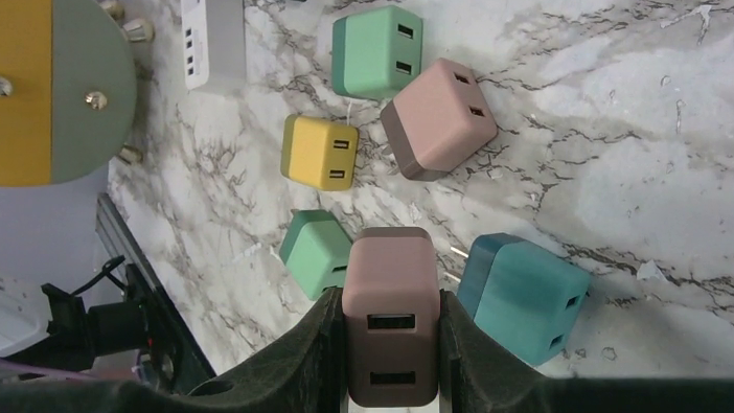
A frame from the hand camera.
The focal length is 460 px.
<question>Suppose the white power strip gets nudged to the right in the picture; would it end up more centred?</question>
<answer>yes</answer>
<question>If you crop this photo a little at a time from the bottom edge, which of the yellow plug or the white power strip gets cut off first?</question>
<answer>the yellow plug</answer>
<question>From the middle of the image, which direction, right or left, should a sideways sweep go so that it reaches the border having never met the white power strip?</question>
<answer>right</answer>
